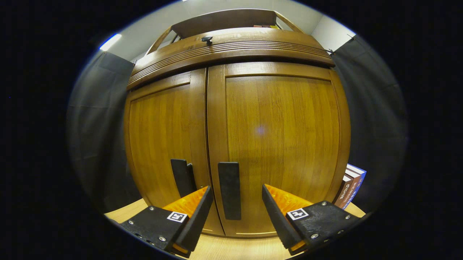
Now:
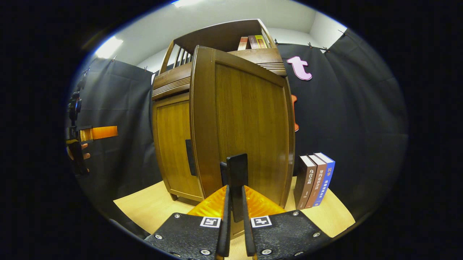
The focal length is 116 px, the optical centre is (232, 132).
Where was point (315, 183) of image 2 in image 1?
[346, 197]
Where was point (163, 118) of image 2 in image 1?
[137, 117]
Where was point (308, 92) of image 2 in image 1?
hidden
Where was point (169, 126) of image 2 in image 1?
[144, 131]
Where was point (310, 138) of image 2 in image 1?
hidden
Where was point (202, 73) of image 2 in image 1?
moved
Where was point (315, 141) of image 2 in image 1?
hidden
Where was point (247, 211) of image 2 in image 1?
on the gripper
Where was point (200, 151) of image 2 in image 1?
moved
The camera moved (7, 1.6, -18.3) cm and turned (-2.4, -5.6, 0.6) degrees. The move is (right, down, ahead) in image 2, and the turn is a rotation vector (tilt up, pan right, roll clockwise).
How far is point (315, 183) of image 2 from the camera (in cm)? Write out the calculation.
In image 1: (346, 197)
Lens distortion: too large to triangulate
Estimated depth ~ 33.4 cm
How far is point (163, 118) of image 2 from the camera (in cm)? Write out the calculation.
In image 1: (137, 117)
Lens distortion: too large to triangulate
Estimated depth ~ 42.2 cm
